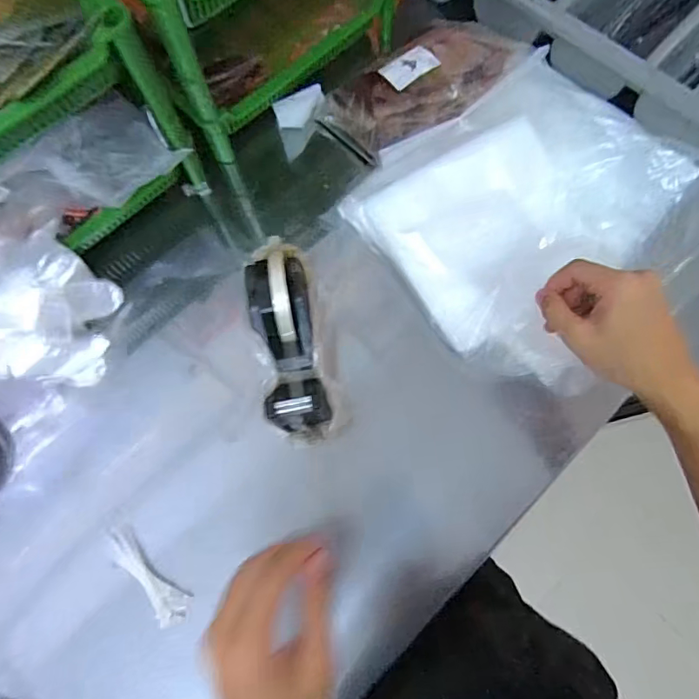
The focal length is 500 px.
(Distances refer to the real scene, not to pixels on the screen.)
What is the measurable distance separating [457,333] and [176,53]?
1.207ft

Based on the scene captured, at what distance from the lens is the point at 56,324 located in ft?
1.63

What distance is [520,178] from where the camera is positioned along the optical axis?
539mm

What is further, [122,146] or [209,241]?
[209,241]

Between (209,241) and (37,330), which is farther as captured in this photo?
(209,241)

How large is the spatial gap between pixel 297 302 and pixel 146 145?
0.20 meters

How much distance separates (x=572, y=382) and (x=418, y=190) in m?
0.25

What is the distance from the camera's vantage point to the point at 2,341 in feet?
1.55

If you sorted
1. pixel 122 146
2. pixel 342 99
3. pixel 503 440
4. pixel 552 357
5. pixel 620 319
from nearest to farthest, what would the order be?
pixel 620 319 < pixel 122 146 < pixel 552 357 < pixel 342 99 < pixel 503 440

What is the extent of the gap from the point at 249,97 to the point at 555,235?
376 millimetres

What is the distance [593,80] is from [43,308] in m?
0.64

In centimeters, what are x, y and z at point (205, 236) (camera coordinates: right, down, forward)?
(-19.1, -15.0, 66.6)

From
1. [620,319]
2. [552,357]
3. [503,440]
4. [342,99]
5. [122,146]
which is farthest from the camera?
[503,440]

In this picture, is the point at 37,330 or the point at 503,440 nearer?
the point at 37,330

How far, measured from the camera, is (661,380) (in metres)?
0.36

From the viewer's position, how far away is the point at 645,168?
53.6 cm

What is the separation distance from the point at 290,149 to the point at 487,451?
0.46 metres

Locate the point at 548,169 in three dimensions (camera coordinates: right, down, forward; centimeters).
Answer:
(21.7, -19.6, 53.8)

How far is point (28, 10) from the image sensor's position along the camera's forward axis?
400mm

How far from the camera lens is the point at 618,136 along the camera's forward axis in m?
0.53

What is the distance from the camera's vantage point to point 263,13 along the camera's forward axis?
640 millimetres

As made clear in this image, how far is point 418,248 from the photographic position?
0.52 metres

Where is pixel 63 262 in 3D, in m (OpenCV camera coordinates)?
(-0.282, -0.086, 0.497)
